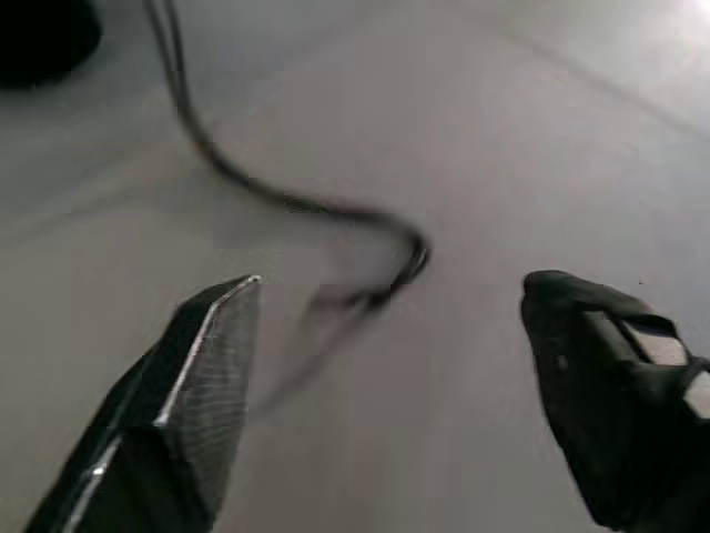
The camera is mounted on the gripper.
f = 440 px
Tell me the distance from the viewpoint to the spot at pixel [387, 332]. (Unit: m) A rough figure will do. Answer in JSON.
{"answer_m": 0.14}
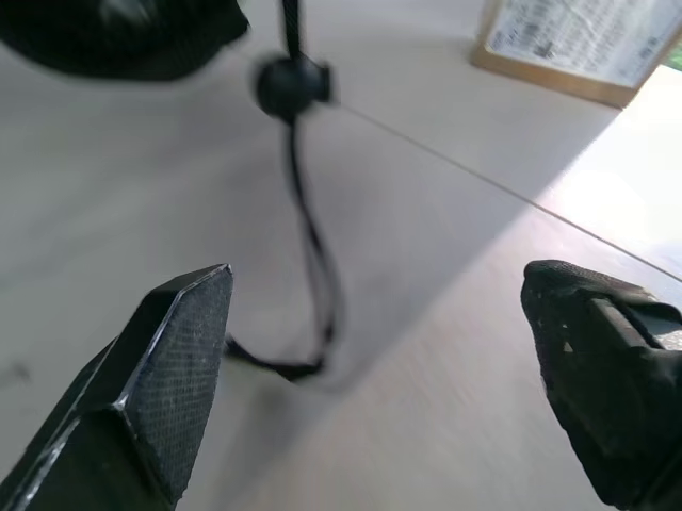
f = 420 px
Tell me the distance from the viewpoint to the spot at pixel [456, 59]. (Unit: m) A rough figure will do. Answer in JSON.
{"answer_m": 0.33}
